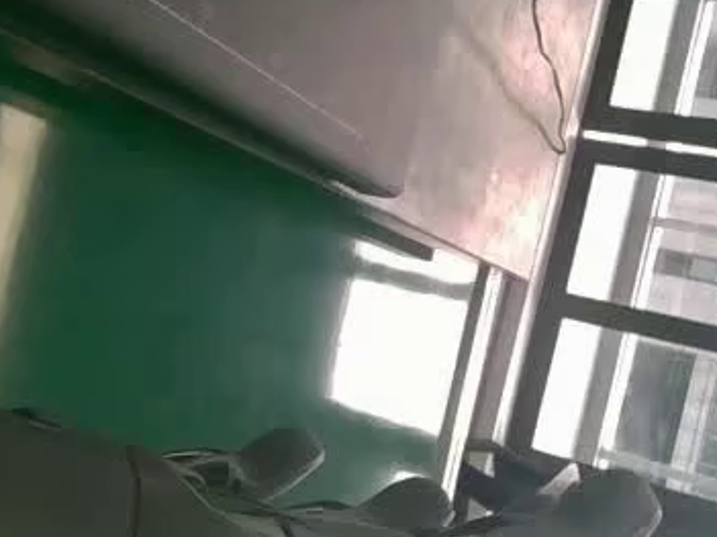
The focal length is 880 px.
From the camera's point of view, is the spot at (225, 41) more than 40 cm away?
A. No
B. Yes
A

